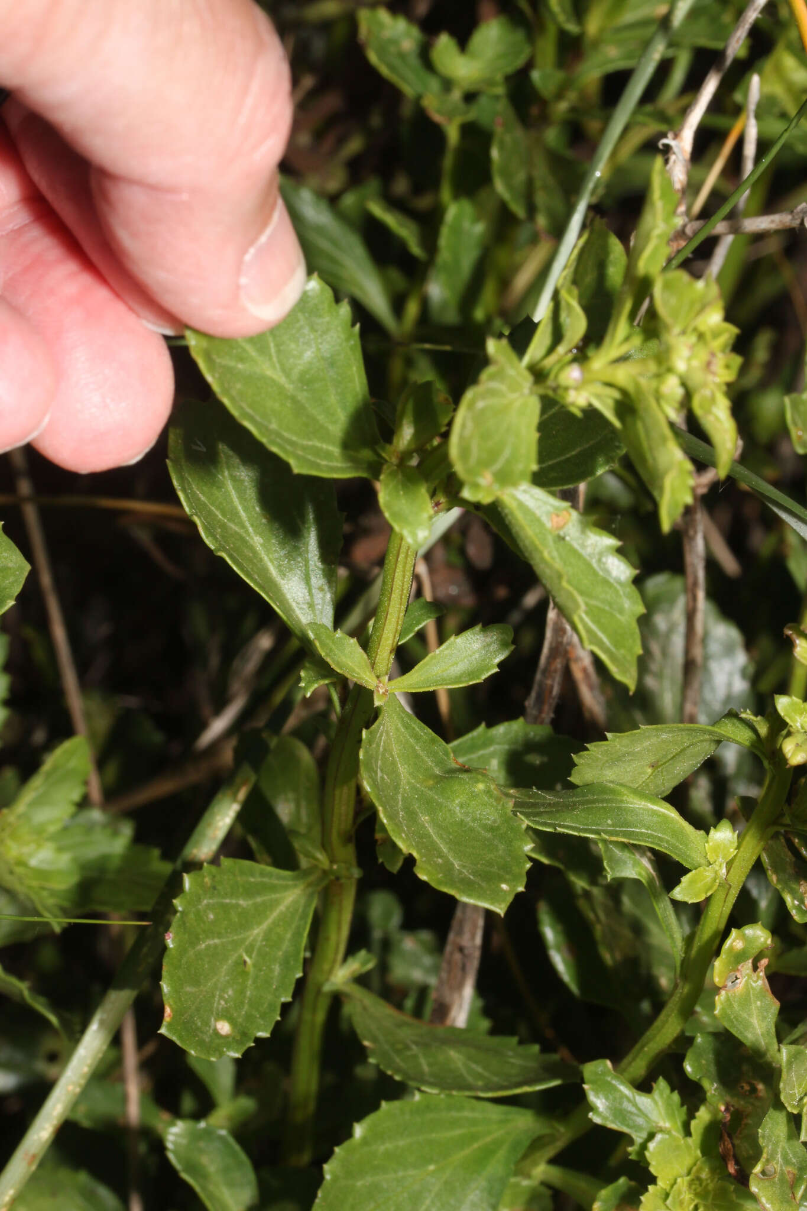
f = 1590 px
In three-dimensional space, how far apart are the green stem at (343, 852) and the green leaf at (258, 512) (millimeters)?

37 mm

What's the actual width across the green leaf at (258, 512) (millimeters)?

12 mm

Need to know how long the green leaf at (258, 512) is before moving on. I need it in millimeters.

27 mm

